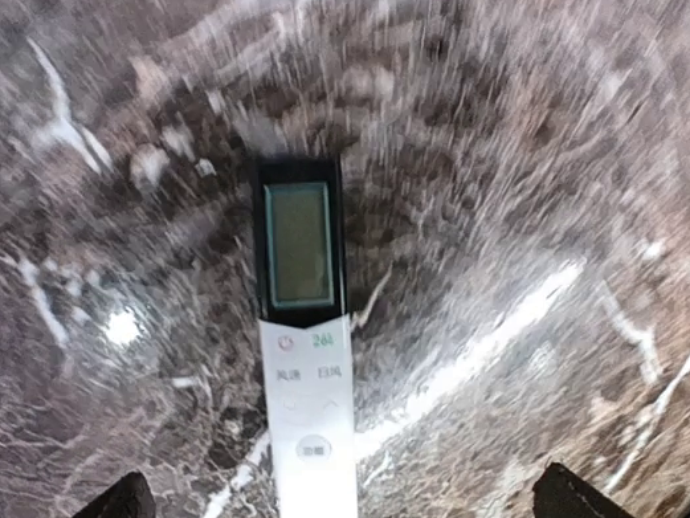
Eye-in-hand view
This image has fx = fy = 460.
The distance from the camera to pixel (387, 3) is 16.3 cm.
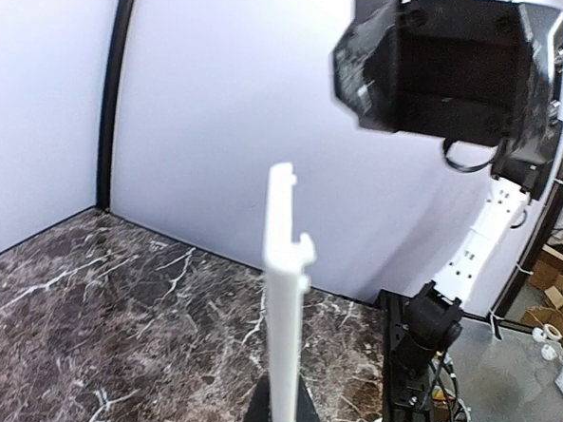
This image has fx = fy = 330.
The distance from the camera to pixel (495, 214) is 39.5 cm.
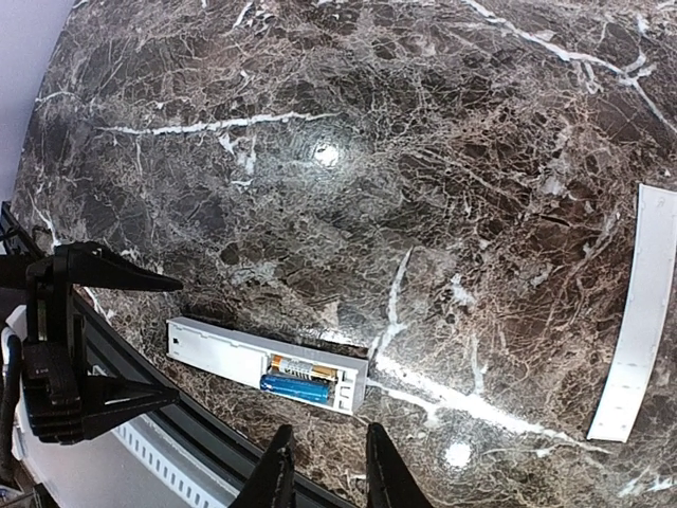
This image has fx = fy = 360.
The distance from the camera to pixel (231, 309) is 25.3 cm.
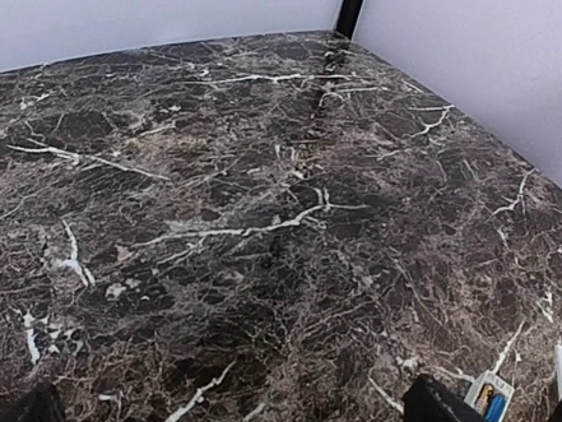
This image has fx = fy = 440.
The distance from the camera to pixel (537, 101) is 63.7 cm.
